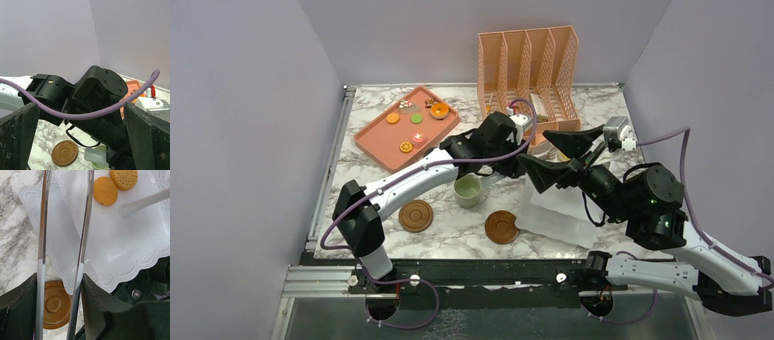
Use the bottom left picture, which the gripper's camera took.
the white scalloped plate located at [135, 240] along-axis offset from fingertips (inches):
3.8
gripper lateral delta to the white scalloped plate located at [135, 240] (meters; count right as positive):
+0.119
